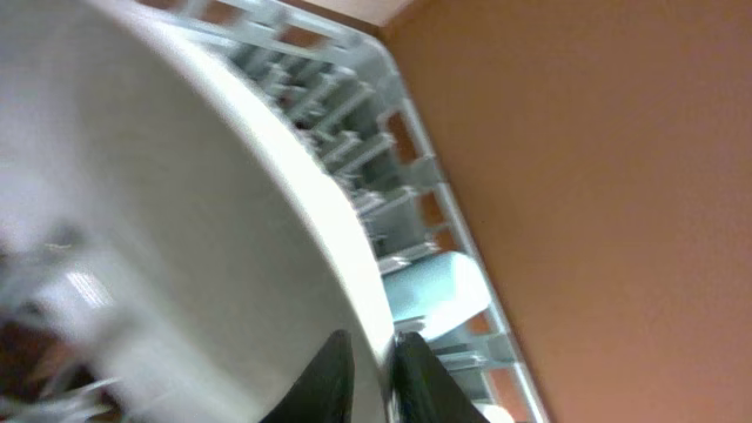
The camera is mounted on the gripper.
Prompt: Give me the range from the camera to the grey dishwasher rack at (353, 153). No need to be exact. Tell me briefly.
Response: Maybe 43 cm.

Prompt: Relative to the gripper, is the grey dishwasher rack at (353, 153) on the left? Reply YES or NO.
Response: YES

